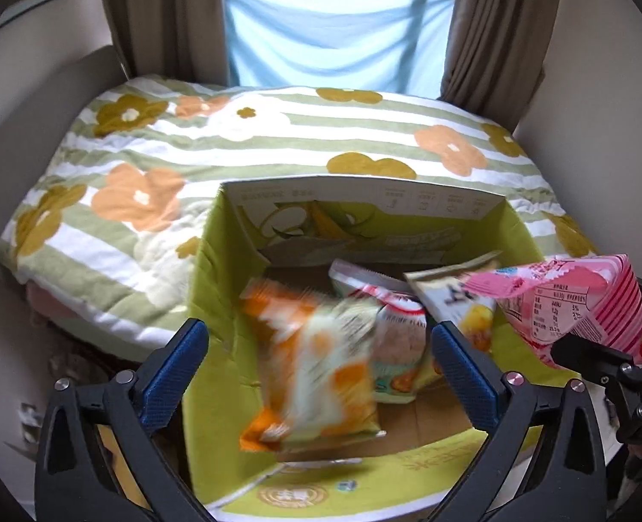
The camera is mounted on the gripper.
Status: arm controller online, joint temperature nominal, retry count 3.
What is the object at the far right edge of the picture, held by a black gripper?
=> It is a pink and white striped plastic packet.
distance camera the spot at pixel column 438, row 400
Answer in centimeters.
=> Roughly 23.8 centimeters.
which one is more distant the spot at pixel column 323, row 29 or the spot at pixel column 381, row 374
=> The spot at pixel column 323, row 29.
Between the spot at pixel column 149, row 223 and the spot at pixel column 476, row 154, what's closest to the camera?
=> The spot at pixel column 149, row 223.
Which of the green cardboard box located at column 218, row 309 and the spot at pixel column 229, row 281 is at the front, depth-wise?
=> The green cardboard box located at column 218, row 309.
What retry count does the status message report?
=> 3 retries
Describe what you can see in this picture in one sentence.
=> An open green cardboard box holding several snack packets sits in front of a bed with a floral striped cover, with robot grippers in the foreground and a pink packet at the right.
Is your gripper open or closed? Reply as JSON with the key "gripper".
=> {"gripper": "open"}
